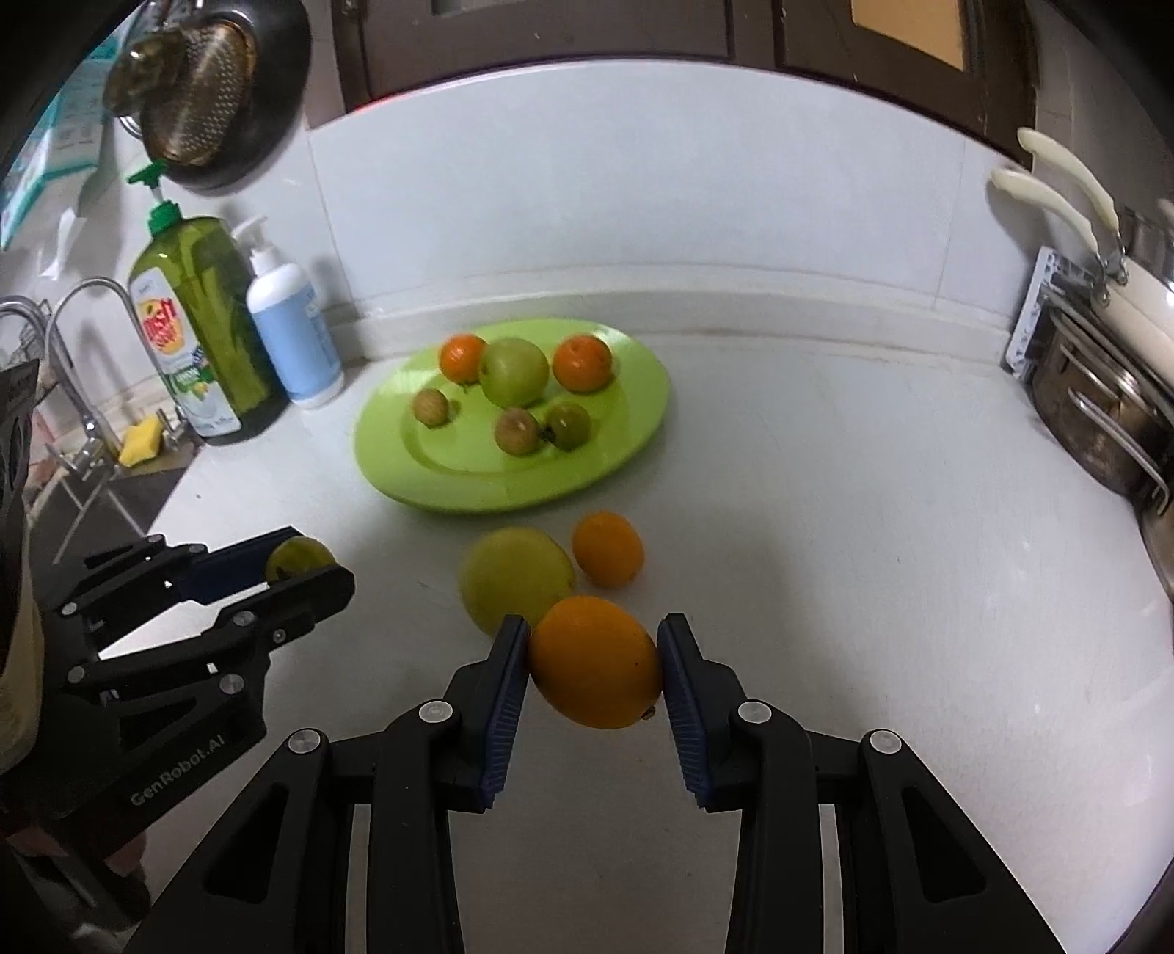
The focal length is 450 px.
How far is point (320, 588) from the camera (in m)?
0.131
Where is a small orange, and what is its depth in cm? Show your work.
Pixel: (580, 362)
Edge pixels: (552, 363), (612, 363)
Apparent size = 612 - 552 = 60 px
True size ≈ 4.2 cm
Depth = focal length · true size / apparent size = 450 · 4.2 / 60 = 31.5 cm
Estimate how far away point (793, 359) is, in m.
0.351
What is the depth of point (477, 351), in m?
0.320
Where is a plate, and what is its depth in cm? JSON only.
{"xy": [450, 468], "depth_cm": 27.6}
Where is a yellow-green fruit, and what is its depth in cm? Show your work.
Pixel: (515, 571)
Edge pixels: (469, 616), (554, 540)
Apparent size = √((554 - 469)² + (616 - 540)²) = 114 px
True size ≈ 4.7 cm
Depth = focal length · true size / apparent size = 450 · 4.7 / 114 = 18.6 cm
